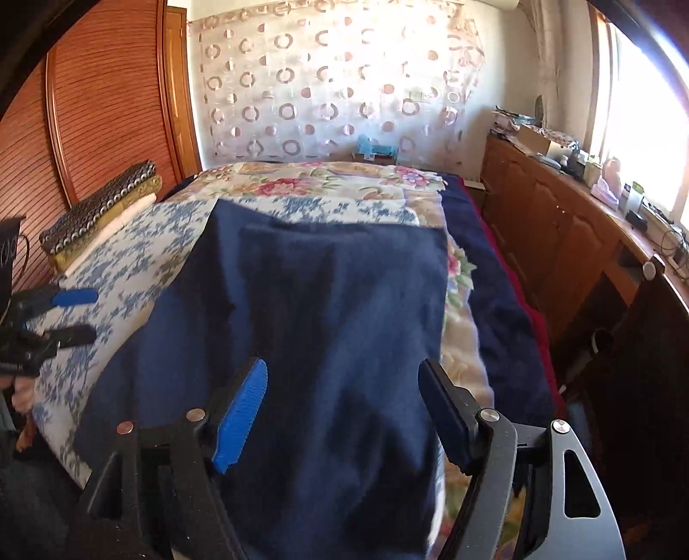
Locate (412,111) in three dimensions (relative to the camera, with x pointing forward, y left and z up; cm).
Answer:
(149.0, -47.7, 127.9)

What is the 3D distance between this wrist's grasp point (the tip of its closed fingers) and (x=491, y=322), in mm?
532

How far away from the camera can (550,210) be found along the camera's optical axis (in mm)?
916

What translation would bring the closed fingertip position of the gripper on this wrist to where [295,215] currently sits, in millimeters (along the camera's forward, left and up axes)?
(215, 65, 145)

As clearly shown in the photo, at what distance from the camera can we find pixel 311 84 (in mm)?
1452

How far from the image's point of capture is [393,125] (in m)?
1.593

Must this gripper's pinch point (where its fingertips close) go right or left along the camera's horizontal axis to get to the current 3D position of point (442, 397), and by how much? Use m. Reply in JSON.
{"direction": "right", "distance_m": 0.033}

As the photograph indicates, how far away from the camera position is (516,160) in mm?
1170

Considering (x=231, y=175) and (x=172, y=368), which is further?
(x=231, y=175)

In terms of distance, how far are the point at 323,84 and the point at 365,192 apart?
1.169 meters

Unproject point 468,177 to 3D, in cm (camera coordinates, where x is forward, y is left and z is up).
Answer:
(173.0, -94.4, 89.8)

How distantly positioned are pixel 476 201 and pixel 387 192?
1.051 m

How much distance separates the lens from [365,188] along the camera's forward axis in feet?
3.489

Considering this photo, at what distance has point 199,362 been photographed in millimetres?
164

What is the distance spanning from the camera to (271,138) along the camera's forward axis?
1.782m

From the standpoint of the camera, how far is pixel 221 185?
1117mm

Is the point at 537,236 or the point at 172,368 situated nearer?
the point at 172,368

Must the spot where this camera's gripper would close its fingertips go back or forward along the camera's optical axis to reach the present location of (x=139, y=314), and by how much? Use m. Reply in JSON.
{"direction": "forward", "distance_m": 0.097}

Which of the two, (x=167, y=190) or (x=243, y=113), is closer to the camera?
(x=167, y=190)

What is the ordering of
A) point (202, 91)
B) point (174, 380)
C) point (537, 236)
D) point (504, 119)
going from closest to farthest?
point (174, 380) < point (537, 236) < point (504, 119) < point (202, 91)

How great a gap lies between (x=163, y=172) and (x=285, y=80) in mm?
1118

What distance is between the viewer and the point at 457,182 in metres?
1.182

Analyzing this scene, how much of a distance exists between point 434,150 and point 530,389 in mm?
1770

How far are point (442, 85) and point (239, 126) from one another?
1552 mm

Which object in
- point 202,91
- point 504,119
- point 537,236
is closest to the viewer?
point 537,236

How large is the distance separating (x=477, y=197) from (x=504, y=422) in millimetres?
1995

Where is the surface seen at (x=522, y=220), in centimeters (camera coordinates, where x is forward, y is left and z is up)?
(117.4, -96.8, 41.3)
